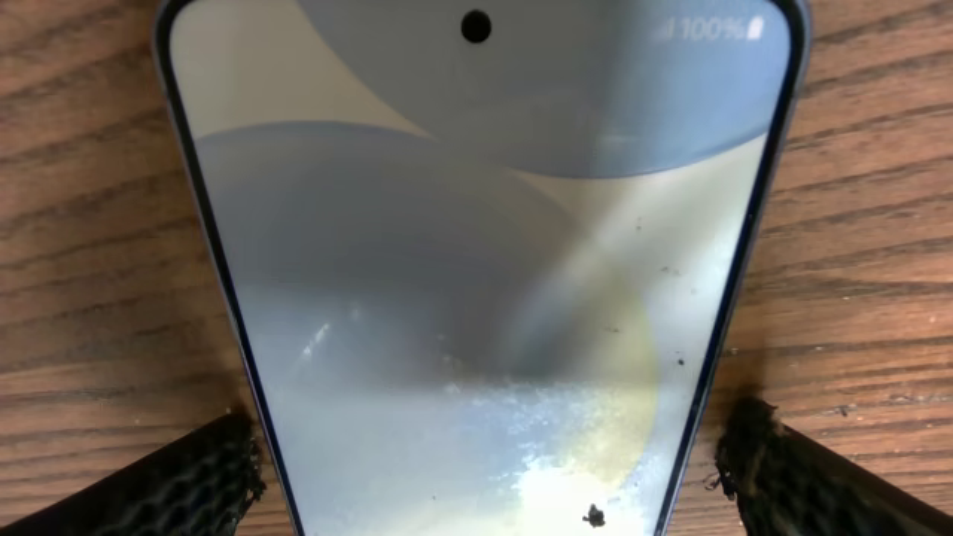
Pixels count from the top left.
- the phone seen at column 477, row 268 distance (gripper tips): 3.8 centimeters.
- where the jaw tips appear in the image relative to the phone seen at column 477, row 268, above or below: Below.
